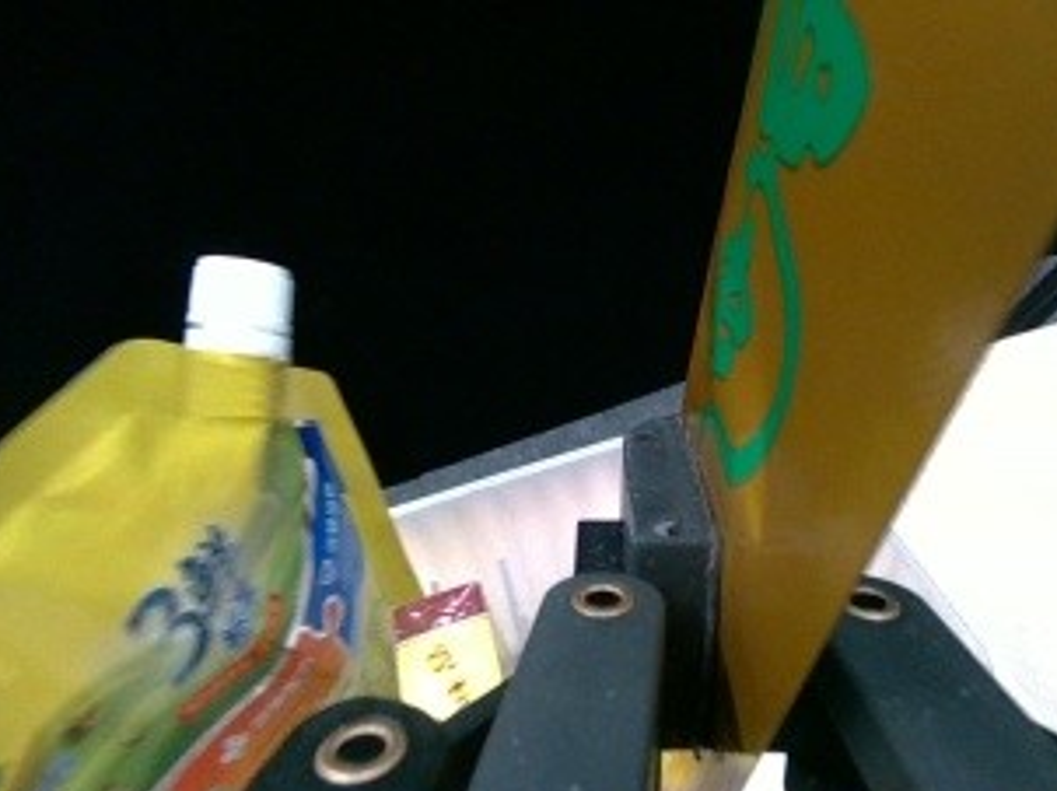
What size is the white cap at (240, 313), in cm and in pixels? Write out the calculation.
Physical size ≈ 2.0 cm
Opposite edges: (235, 351), (249, 261)
Apparent size = sqrt((249 - 235)^2 + (351 - 261)^2) = 91 px
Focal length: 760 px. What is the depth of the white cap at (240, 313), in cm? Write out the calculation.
Distance = focal length * physical size / apparent size = 760 * 2.0 / 91 = 16.7 cm
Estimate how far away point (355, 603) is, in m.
0.219
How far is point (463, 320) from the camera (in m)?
0.933
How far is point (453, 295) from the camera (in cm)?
90.8
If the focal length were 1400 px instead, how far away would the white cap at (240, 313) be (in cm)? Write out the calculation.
Distance = focal length * physical size / apparent size = 1400 * 2.0 / 91 = 30.8 cm
